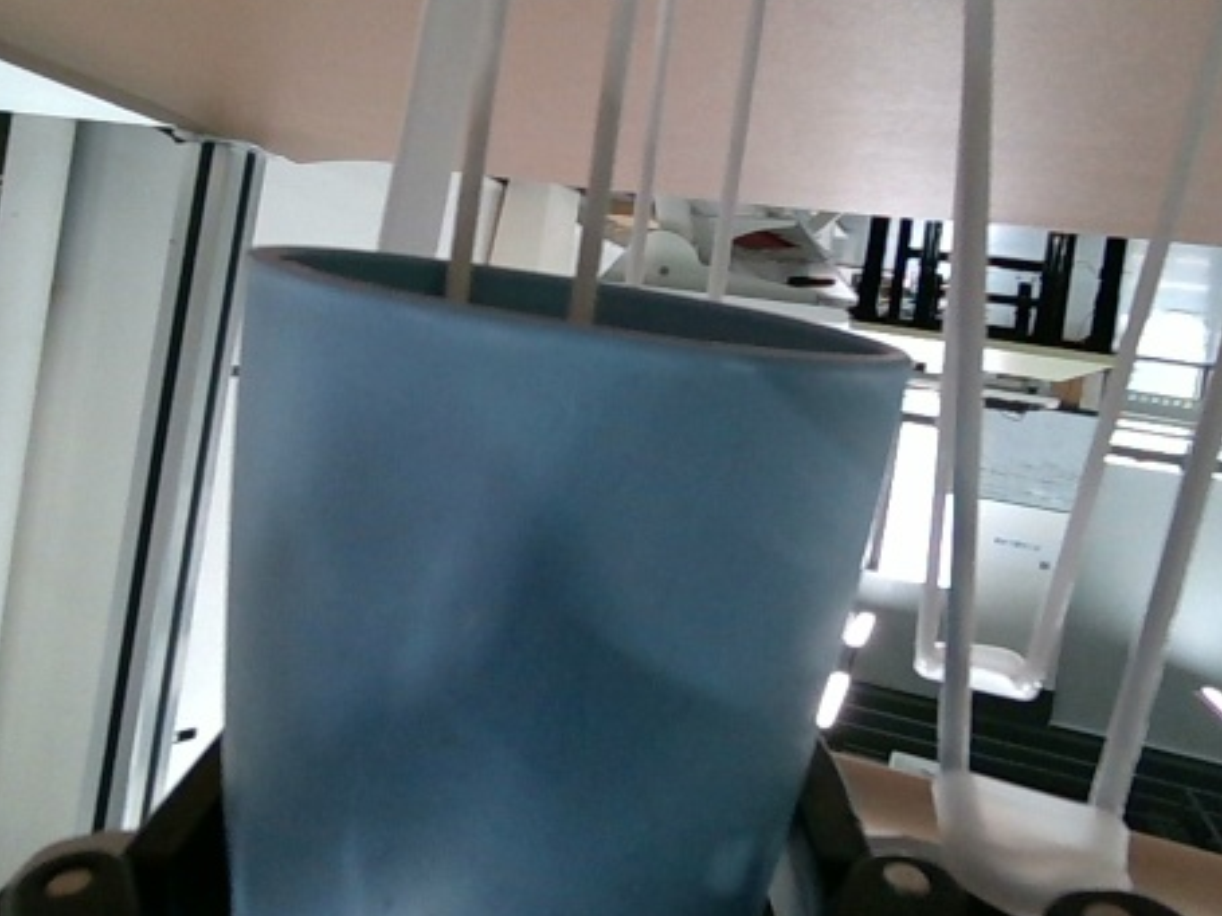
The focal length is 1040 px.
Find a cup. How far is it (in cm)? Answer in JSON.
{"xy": [527, 613], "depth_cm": 9.0}
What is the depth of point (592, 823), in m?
0.096
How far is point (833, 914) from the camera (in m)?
0.103
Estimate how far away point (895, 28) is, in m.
0.287
